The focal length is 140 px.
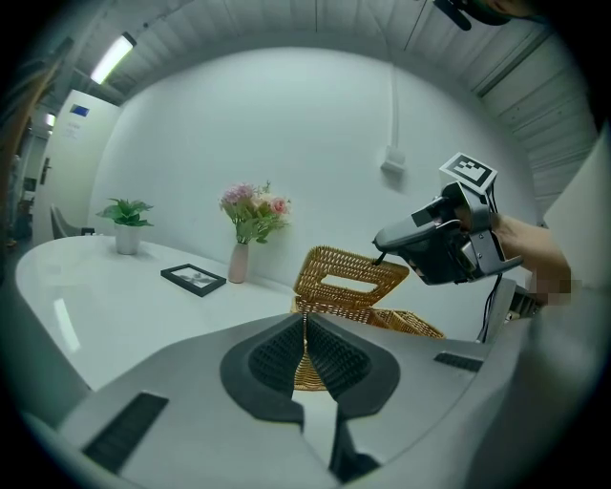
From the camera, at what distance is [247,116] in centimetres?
54.4

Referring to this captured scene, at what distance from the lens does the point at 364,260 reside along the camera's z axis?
21.5 centimetres

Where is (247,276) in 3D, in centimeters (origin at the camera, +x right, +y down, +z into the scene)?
(-21.6, 12.6, 52.3)

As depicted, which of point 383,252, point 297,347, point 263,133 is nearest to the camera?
point 297,347

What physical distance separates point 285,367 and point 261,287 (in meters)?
0.424

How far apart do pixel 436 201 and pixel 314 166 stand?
0.485 meters

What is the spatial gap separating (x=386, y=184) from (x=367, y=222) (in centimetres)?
18.1

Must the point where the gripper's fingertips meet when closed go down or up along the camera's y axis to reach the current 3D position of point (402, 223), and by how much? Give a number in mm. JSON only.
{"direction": "up", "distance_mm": 79}

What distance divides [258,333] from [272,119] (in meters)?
0.784

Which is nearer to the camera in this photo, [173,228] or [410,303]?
[410,303]

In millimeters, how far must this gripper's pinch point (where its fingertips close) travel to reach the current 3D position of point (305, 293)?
161

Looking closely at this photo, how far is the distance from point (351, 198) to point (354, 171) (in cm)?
11.4

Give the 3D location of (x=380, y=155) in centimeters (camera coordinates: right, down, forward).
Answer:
(32.1, -37.5, 51.5)

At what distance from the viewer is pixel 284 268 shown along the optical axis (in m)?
0.553

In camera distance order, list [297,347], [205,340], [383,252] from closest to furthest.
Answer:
[205,340] < [297,347] < [383,252]

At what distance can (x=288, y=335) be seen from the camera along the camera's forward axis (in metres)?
0.085

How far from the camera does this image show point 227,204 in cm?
38.5

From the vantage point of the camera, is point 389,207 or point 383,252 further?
point 389,207

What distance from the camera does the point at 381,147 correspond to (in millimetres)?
514

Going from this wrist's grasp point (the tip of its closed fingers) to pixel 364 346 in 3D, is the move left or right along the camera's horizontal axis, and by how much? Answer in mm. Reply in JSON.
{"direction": "right", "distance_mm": 22}

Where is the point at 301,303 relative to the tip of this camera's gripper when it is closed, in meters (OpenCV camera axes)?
(-0.014, 0.063, 0.160)

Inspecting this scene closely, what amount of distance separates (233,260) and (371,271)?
0.393 meters

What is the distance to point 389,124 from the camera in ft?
1.660

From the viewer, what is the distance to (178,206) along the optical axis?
0.576 metres

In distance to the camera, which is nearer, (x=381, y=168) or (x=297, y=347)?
(x=297, y=347)

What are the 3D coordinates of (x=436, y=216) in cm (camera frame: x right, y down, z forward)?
(16.4, -3.4, 14.2)

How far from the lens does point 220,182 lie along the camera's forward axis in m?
0.558
